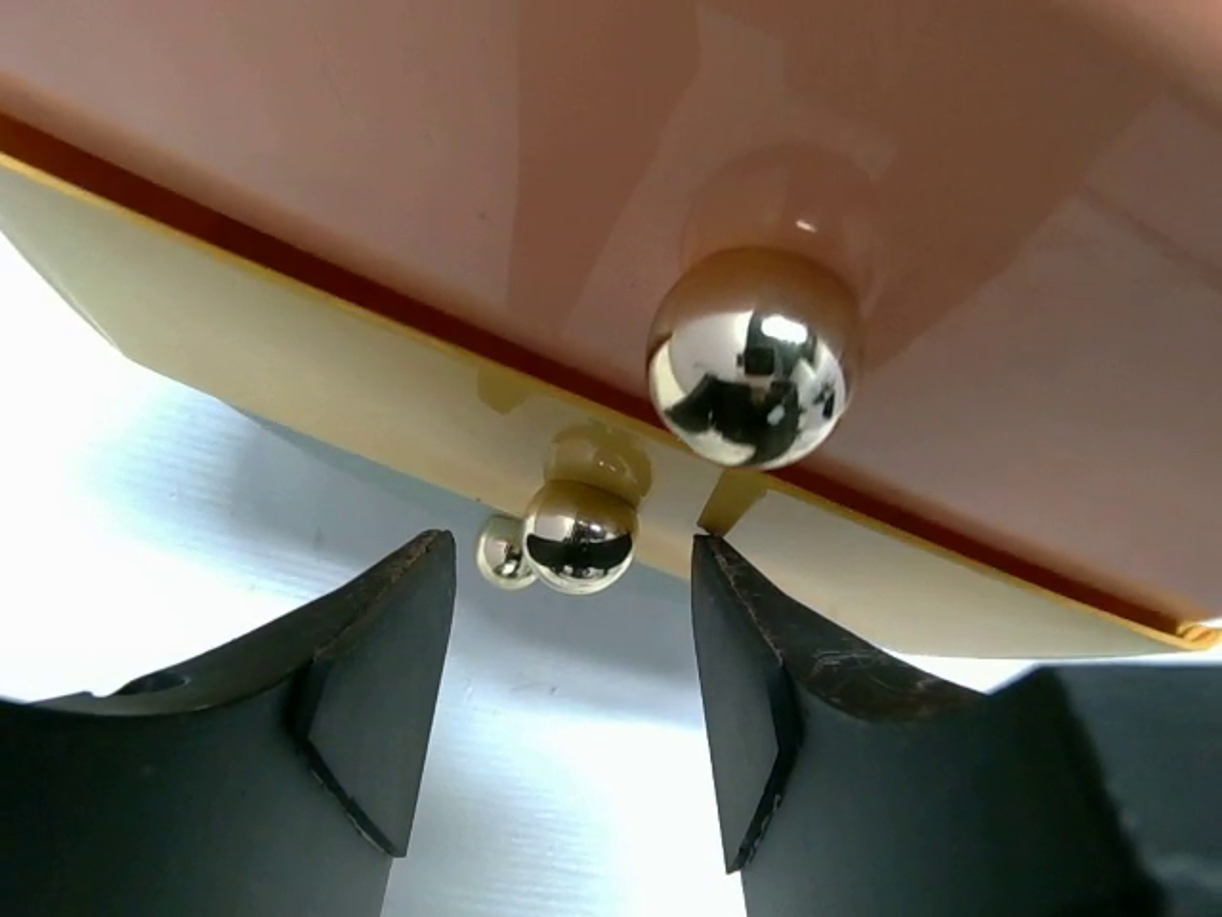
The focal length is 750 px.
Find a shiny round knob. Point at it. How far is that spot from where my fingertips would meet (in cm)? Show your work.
Where the fingertips would meet: pixel (569, 550), depth ≈ 14.9 cm
Shiny round knob: pixel (753, 339), depth ≈ 7.4 cm
Ahead = object depth − fingertip depth = 7.4 − 14.9 = -7.5 cm
Right of the fingertips ≈ 2.1 cm
Down from the fingertips ≈ -2.9 cm
Total distance = √(ahead² + right² + down²) = √((-7.5)² + 2.1² + (-2.9)²) = 8.3 cm
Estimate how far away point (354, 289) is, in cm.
10.6
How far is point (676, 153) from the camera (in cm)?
7.1
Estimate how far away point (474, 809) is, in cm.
25.6
